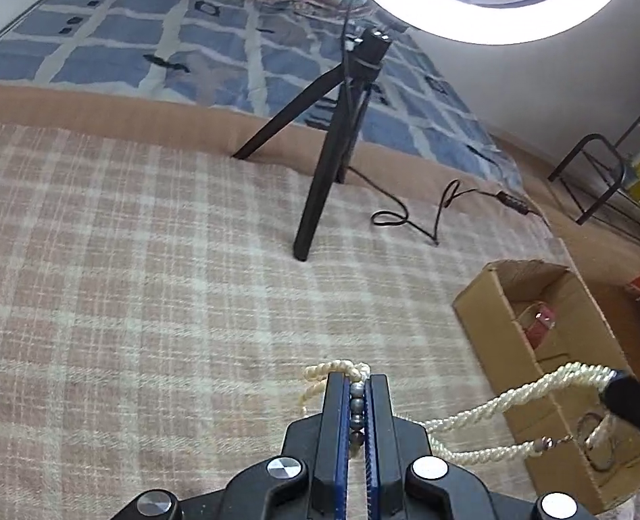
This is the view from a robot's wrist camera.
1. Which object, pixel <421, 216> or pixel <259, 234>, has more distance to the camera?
Pixel <421, 216>.
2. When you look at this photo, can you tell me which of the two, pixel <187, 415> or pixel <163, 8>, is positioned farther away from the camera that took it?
Pixel <163, 8>.
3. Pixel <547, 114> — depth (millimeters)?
1826 mm.
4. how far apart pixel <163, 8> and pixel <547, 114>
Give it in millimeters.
1889 mm.
